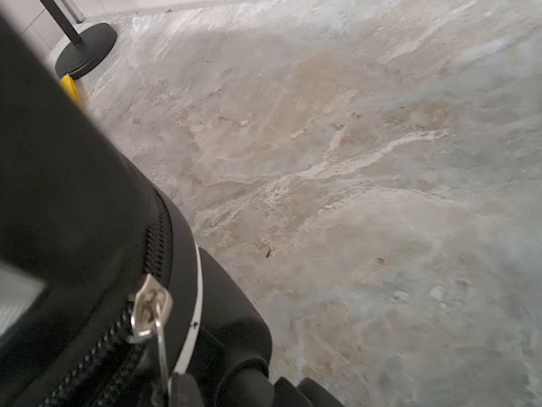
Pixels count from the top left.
Say the depth of the surface at (358,382). (Unit: inches)
Answer: I'd estimate 8.7 inches.
Would the surface at (502,127) be more than 30 inches from the camera in this shot? Answer yes or no.
Answer: no
Give me the direct distance from the surface at (357,85) to the surface at (377,272). (Unit: inches)
Answer: Somewhere around 6.0 inches.
Depth to the surface at (437,117), please. (Unit: inches)
Answer: The depth is 11.5 inches.
What depth does the camera see the surface at (489,146) at (inches)?
Answer: Looks like 10.6 inches.
From this vantage point, how far off is the surface at (327,368) (inches)?
Answer: Roughly 8.9 inches from the viewpoint.
Guess how far the surface at (357,85) is from the lens. (Unit: inches)
Answer: Estimated at 13.1 inches.
Estimate the camera's range to the surface at (377,272). (Unit: inches)
Answer: Estimated at 9.7 inches.
